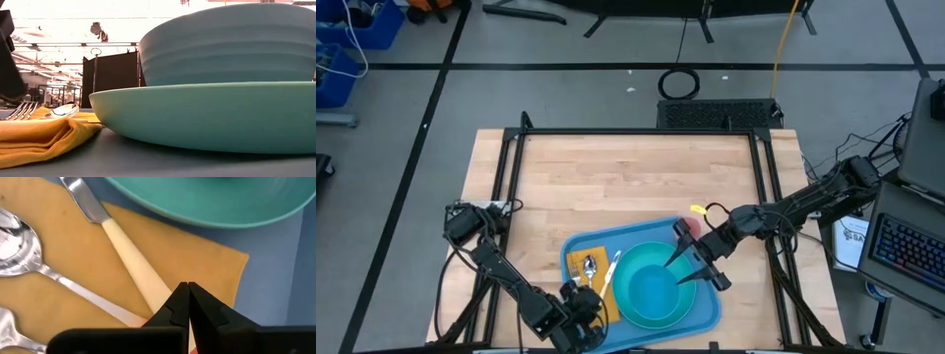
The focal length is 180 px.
Are the gripper fingertips closer than 0.2 metres to the spoon at <13, 250>? Return a boolean.
true

Are the gripper fingertips closer than 0.08 metres to the knife at <110, 238>? Return a boolean.
true

